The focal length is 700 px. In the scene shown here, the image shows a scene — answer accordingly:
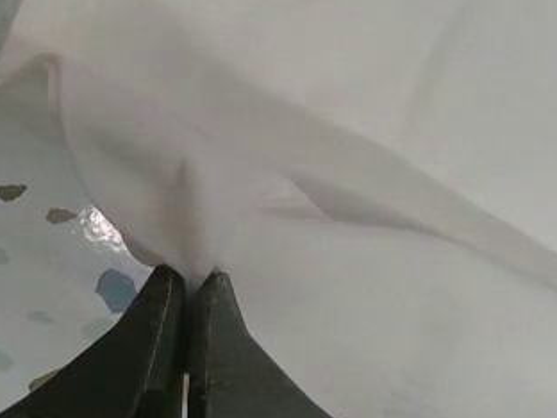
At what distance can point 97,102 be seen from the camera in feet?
0.63

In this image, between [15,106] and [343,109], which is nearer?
[15,106]

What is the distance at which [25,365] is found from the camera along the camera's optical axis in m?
0.22

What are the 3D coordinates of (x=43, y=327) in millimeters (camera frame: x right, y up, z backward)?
(-74, -37, -217)

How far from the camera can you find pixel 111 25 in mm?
193

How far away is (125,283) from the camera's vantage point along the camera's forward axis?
0.22 meters

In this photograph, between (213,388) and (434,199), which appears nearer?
(213,388)

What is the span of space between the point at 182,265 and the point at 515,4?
0.14 metres

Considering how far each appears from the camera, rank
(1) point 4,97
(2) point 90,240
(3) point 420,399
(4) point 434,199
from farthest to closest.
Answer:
(3) point 420,399
(4) point 434,199
(2) point 90,240
(1) point 4,97

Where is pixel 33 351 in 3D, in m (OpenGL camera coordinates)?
(-0.078, -0.045, -0.218)

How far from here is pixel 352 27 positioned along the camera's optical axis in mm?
212

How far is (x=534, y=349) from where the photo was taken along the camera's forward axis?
26.6 centimetres

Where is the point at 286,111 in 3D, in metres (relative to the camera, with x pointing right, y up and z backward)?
(0.002, 0.030, -0.215)

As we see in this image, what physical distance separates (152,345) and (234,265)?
4.66 inches

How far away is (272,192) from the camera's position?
8.51 inches

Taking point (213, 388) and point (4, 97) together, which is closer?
point (213, 388)

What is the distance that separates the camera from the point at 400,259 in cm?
23.9

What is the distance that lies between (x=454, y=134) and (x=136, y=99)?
0.344ft

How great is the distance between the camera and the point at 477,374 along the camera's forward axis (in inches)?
10.32

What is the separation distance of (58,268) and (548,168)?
0.17m

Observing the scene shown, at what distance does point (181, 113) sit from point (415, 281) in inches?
3.91

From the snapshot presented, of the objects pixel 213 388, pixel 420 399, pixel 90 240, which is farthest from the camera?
pixel 420 399

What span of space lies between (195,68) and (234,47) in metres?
0.01
